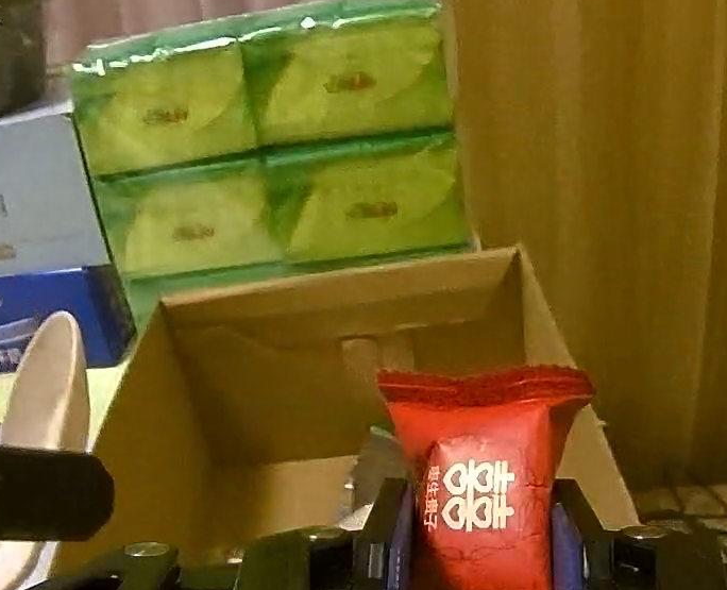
Prompt: camera to the point at (x=599, y=262) distance pls
Report lengths in centimetres.
Response: ~81.7 centimetres

Prompt: distance the point at (x=101, y=17) and the point at (x=197, y=93)
Report lengths in centimetres.
Response: ~115.7 centimetres

Prompt: Estimate how far from the lens the point at (x=263, y=359) is. Report lengths in centimetres.
Response: ~46.3 centimetres

Prompt: I need the actual distance from the point at (x=83, y=79) to the point at (x=215, y=13), not the on-screen one. Report lengths in centimetres.
Response: ~104.9 centimetres

Prompt: Distance of the point at (x=83, y=79) from the lens in centimetres?
Response: ~51.7 centimetres

